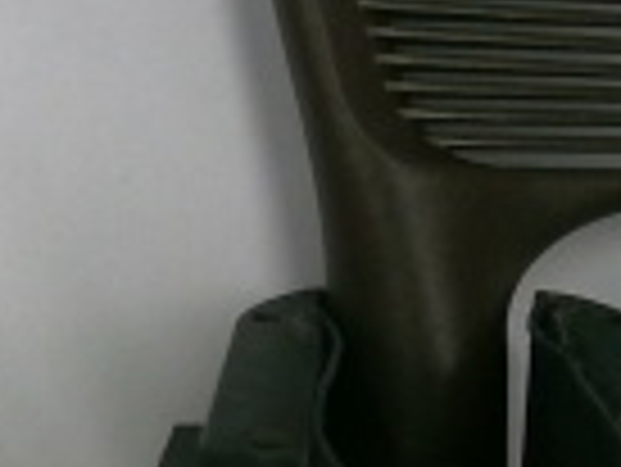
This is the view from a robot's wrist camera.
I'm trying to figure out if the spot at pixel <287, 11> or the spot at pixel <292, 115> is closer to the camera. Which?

spot at pixel <287, 11>

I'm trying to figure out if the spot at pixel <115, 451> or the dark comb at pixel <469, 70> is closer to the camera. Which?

dark comb at pixel <469, 70>

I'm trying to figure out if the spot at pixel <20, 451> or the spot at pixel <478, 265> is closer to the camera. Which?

spot at pixel <478, 265>

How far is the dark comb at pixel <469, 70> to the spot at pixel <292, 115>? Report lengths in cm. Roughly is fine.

3

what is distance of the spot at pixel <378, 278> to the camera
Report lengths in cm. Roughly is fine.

8

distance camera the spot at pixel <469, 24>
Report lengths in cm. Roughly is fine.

8

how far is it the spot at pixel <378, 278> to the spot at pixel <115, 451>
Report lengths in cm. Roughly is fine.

4

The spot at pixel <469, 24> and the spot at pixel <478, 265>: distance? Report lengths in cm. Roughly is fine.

2

